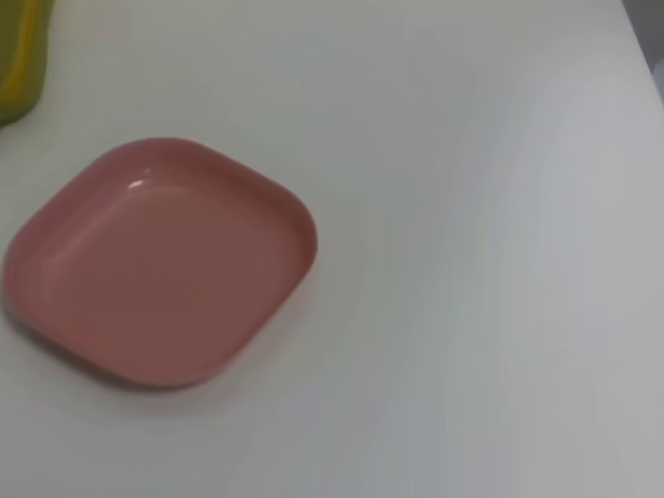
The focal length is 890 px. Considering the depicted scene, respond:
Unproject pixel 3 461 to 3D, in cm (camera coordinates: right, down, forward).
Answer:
(-14.6, 9.5, 39.1)

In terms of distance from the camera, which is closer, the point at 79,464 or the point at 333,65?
the point at 79,464

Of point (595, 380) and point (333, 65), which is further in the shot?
point (333, 65)

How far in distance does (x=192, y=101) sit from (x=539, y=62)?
0.212 metres

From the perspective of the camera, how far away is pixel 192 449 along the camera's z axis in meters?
0.396

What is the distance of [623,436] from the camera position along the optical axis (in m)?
0.405

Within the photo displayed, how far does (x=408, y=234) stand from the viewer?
0.475 m

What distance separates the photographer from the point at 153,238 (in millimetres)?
467

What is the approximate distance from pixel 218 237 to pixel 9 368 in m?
0.123

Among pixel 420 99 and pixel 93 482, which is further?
pixel 420 99

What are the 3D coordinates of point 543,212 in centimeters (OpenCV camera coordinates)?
(11.3, -2.0, 48.6)

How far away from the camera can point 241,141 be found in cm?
51.5

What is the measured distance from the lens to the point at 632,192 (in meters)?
0.495

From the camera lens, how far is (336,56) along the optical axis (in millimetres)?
560

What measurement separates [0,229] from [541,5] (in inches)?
14.35

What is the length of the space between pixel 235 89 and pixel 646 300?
262mm

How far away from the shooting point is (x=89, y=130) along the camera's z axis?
0.517 meters

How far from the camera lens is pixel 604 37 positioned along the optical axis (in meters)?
0.573

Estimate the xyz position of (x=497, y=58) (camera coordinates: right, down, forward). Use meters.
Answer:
(0.101, -0.117, 0.561)

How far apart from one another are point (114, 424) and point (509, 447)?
17.9cm

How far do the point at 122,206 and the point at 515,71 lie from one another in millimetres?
251
